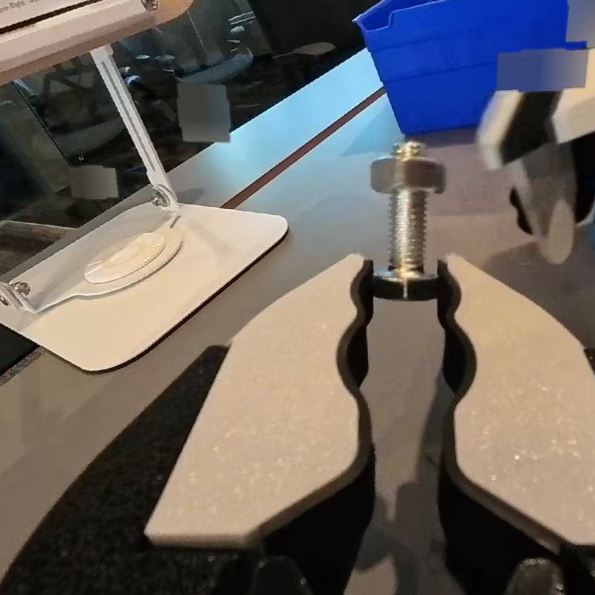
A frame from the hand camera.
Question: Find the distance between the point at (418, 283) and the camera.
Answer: The depth is 11.6 cm.

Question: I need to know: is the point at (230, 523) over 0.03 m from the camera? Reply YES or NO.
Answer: YES

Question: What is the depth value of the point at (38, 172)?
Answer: Somewhere near 366.2 cm.

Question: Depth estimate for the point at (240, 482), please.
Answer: It's about 7.3 cm away.

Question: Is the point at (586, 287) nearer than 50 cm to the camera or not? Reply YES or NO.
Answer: YES

